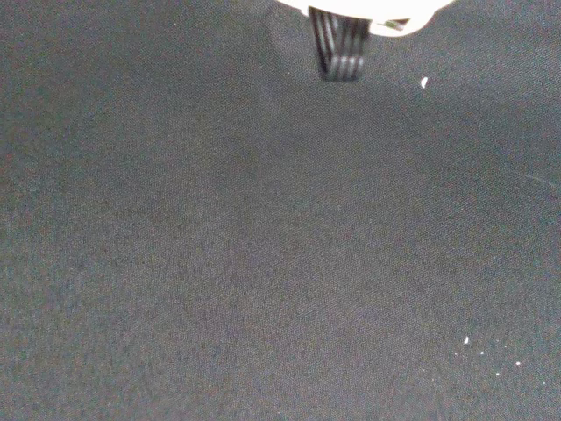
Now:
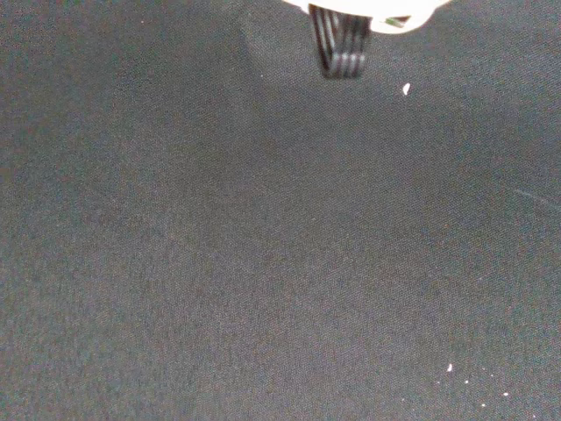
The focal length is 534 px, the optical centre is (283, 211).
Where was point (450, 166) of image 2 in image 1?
[466, 154]
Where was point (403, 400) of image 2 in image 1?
[423, 371]
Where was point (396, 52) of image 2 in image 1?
[414, 47]
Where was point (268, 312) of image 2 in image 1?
[298, 293]
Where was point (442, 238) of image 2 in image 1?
[458, 221]
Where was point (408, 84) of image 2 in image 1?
[425, 78]
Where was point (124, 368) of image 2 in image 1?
[165, 348]
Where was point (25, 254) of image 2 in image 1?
[70, 244]
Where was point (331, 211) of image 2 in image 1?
[355, 198]
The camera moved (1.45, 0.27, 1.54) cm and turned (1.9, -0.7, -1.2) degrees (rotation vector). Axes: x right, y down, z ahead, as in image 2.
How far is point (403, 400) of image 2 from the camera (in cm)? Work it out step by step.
Same point in image 1: (423, 371)
Lens distortion: small
Without the rotation = (423, 371) rotated by (-1.9, 0.7, 1.2) degrees = (428, 394)
Shift in x = 428 - 403 = 25 px
Pixels from centre = 428 - 283 = 145 px
Depth = (focal length · move right - pixels from centre · move ahead) / shift = (534 · 1.45 - 145 · 1.54) / 25 = (774.3 - 223.3) / 25 = 551 / 25 = 22.0 cm
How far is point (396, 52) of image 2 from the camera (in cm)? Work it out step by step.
Same point in image 1: (414, 47)
Lens distortion: small
Without the rotation = (414, 47) rotated by (-1.9, 0.7, 1.2) degrees = (423, 69)
Shift in x = 423 - 396 = 27 px
Pixels from centre = 423 - 283 = 140 px
Depth = (focal length · move right - pixels from centre · move ahead) / shift = (534 · 1.45 - 140 · 1.54) / 27 = (774.3 - 215.6) / 27 = 558.7 / 27 = 20.7 cm
